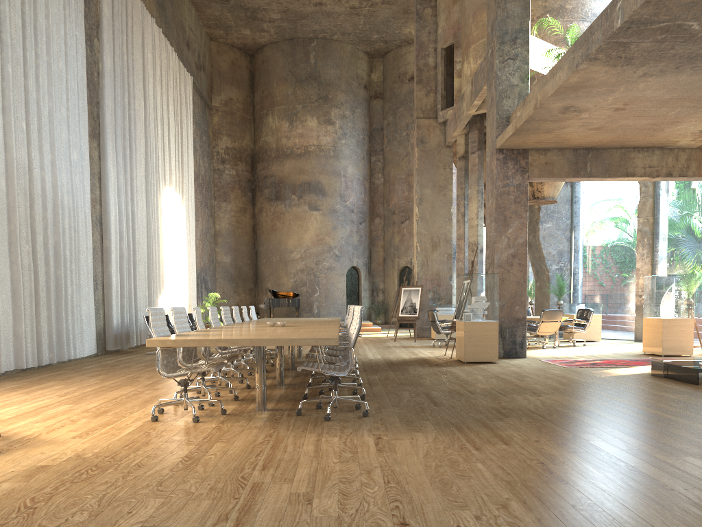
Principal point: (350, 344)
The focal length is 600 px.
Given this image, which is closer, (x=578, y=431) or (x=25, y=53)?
(x=578, y=431)

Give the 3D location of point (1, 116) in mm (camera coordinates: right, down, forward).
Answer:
(-5116, -3341, 8807)

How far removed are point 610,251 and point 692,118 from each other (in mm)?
25833

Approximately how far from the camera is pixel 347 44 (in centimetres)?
2436

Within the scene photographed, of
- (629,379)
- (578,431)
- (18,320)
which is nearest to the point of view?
(578,431)

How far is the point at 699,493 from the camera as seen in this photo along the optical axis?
3.28m

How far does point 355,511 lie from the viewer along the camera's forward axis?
119 inches

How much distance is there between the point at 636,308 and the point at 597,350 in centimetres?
361

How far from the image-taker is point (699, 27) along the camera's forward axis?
619 centimetres

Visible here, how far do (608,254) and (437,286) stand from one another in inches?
774

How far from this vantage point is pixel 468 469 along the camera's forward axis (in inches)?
149

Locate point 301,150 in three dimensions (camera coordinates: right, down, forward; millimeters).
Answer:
(-1992, -7786, 24151)

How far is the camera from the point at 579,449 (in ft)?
14.0

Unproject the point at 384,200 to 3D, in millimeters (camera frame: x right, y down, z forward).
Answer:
(1471, -6250, 26113)

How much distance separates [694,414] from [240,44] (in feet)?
79.0

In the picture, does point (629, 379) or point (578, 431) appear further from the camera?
point (629, 379)

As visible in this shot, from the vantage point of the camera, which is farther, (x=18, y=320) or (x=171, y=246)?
(x=171, y=246)

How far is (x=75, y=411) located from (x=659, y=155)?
10.7 metres

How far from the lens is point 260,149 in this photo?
25130 mm

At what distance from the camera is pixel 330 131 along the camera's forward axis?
2423 centimetres

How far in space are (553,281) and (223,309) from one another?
11812mm

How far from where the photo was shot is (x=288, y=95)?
2411cm

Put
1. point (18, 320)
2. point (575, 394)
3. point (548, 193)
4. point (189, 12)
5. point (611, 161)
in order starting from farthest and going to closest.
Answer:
point (189, 12), point (548, 193), point (611, 161), point (18, 320), point (575, 394)
